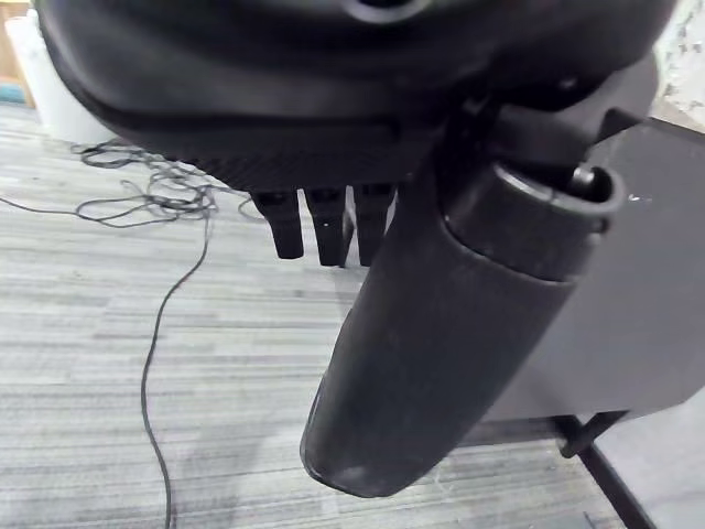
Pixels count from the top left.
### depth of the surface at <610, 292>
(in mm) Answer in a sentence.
The surface at <610, 292> appears at a camera distance of 381 millimeters.

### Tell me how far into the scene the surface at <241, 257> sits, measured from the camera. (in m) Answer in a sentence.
The estimated depth of the surface at <241, 257> from the camera is 1.088 meters.

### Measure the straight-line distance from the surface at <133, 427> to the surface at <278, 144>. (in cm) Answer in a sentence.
Between the surface at <133, 427> and the surface at <278, 144>, the distance is 75.1 centimeters.

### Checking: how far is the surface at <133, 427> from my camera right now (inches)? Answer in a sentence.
The surface at <133, 427> is at a depth of 24.2 inches.

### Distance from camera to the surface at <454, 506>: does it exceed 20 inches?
Yes.

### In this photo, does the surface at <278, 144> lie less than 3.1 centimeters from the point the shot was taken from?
No.

